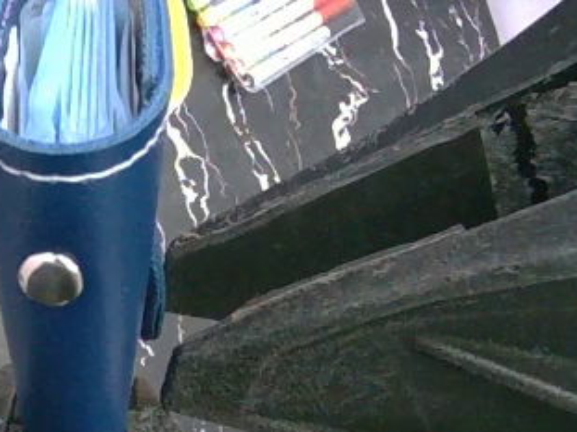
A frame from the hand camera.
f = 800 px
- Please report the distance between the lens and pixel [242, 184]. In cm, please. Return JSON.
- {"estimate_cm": 53.8}
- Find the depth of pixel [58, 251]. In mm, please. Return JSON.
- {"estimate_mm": 77}
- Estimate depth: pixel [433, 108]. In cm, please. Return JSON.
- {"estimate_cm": 13.3}
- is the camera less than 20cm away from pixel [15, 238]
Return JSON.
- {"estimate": true}
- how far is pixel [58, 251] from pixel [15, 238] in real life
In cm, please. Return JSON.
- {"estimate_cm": 0.4}
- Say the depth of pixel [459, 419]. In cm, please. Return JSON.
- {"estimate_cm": 12.1}
